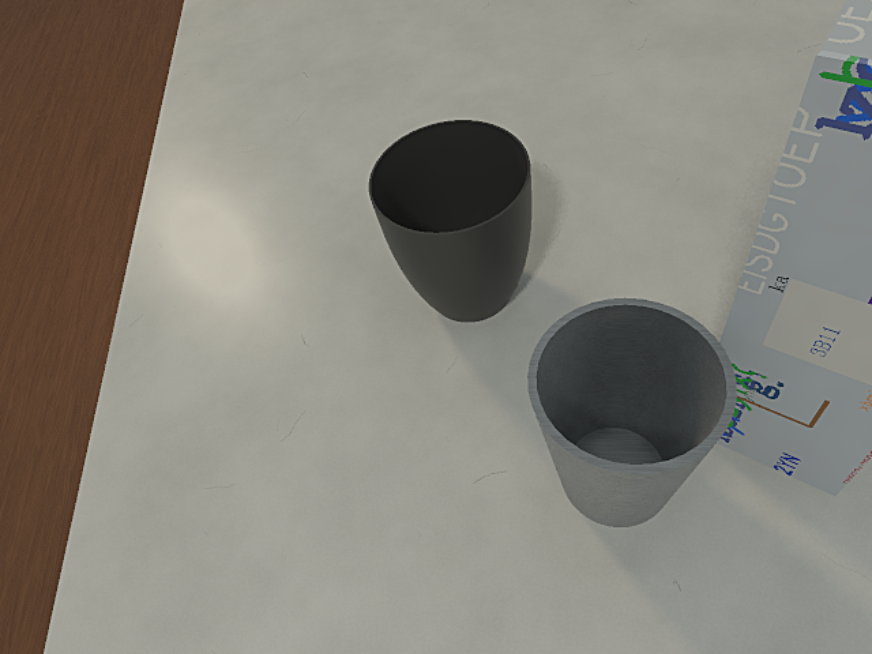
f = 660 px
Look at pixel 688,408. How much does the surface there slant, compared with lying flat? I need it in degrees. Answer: 83
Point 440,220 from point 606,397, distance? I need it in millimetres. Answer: 135
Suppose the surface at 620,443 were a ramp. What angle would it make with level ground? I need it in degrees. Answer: 0
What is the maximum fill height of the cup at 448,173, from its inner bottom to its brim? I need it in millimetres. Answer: 77
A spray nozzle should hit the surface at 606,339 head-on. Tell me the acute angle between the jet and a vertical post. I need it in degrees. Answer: 83
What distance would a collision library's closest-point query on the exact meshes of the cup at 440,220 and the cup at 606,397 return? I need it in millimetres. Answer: 56
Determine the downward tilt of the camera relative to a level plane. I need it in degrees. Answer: 54
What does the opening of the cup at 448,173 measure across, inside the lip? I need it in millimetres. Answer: 70
